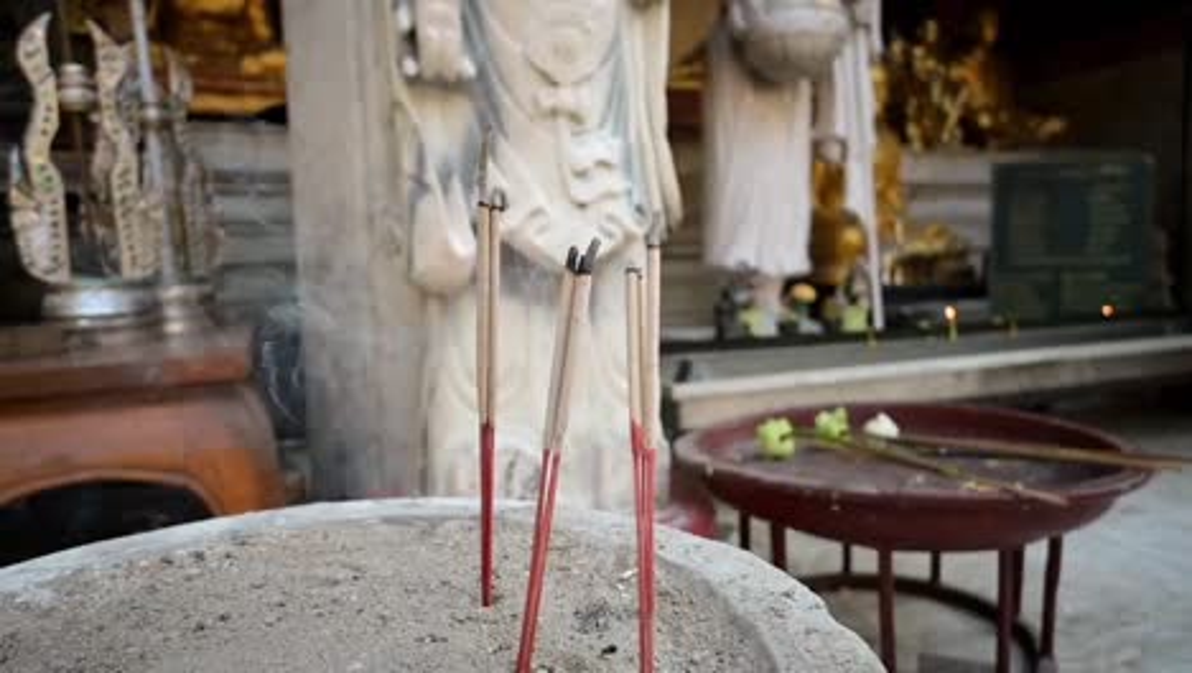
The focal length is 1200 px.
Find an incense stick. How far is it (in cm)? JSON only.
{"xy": [487, 358], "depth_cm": 67.3}
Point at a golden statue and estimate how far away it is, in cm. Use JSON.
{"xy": [834, 230], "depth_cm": 220.0}
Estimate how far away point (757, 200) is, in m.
1.856
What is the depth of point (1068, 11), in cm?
305.2
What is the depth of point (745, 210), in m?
1.859
